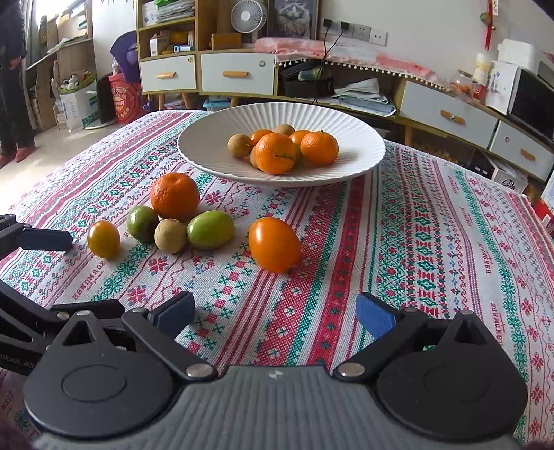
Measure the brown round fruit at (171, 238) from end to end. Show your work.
Physical size ≈ 2.5 cm
Opposite edges: (171, 218), (171, 254)
Size in the image = 254 - 218 = 36 px
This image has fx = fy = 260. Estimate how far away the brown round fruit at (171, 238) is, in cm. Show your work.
Depth = focal length * physical size / size in the image = 260 * 2.5 / 36 = 18.1 cm
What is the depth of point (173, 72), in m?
1.02
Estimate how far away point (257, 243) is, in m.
0.16
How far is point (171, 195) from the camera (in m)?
0.18
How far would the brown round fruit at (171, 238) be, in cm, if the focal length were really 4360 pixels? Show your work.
Depth = focal length * physical size / size in the image = 4360 * 2.5 / 36 = 302.8 cm
